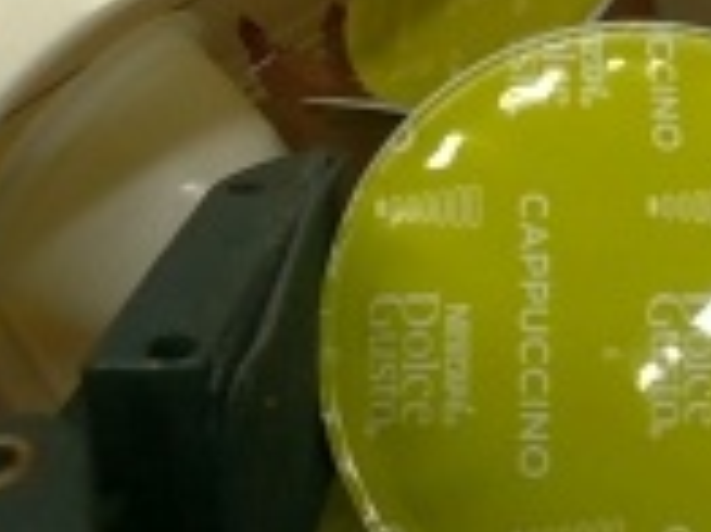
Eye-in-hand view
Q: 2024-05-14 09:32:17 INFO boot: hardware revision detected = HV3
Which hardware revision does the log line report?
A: The log line reports hardware revision HV3.
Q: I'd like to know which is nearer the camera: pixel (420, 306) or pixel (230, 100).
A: Pixel (420, 306)
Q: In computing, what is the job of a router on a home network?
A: A router passes data between the devices on a home network and the internet.
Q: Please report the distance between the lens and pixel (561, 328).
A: 82 mm
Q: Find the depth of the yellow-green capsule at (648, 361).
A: 80 mm
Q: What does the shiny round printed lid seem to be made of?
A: Foil or thin film
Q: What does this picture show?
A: A close-up of a shiny yellow-green coffee capsule lid printed with Dolce Gusto and Cappuccino, beside a dark block-shaped part, with part of another yellow-green item behind it.
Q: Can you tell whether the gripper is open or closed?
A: Can't tell from this view
